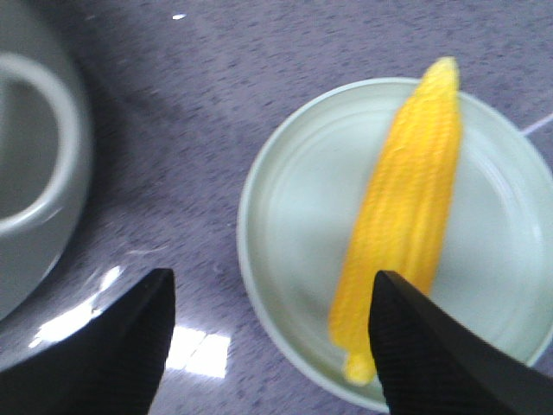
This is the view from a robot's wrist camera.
Question: Can the camera see the cob right now? Yes or no?
Answer: yes

Question: Depth of the surface at (122, 216) from the viewer? No need to be exact.
Answer: Approximately 11 inches.

